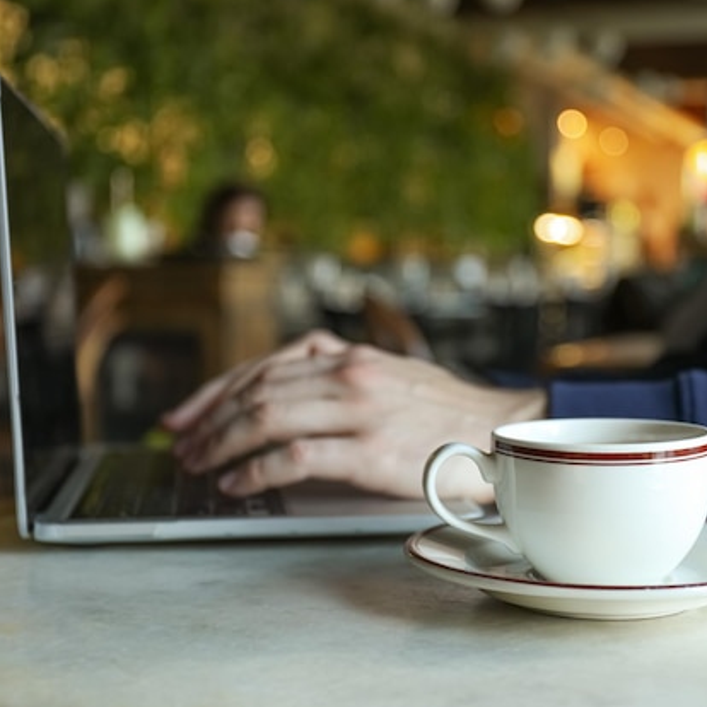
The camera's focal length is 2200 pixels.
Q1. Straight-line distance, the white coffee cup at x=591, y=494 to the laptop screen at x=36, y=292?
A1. about 16.6 inches

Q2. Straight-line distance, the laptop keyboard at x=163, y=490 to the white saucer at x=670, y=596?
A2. about 14.1 inches

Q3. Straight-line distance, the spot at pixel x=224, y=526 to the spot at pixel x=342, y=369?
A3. about 4.1 inches

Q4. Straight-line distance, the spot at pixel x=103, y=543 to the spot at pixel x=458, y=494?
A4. about 6.5 inches

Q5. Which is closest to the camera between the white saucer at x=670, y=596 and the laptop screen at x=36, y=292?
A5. the white saucer

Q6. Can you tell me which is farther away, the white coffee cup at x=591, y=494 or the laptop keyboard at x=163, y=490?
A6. the laptop keyboard

